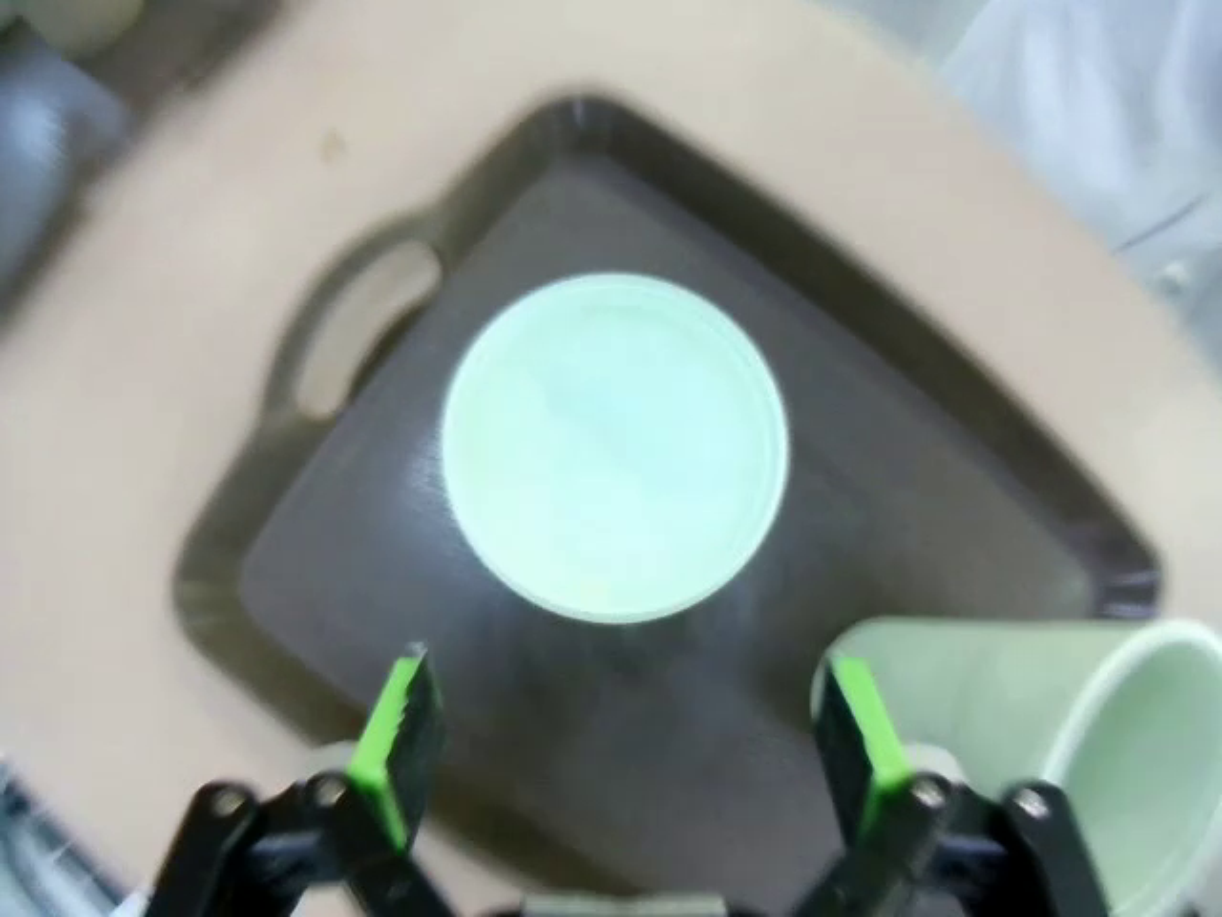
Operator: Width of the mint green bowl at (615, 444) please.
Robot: That'd be about 11.3 cm.
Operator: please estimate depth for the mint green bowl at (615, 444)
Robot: Roughly 24.6 cm from the viewpoint.
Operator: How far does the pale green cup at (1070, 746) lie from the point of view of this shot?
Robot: I'd say 11.7 cm.
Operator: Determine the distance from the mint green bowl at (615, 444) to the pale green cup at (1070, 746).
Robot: Best guess: 17.5 cm.
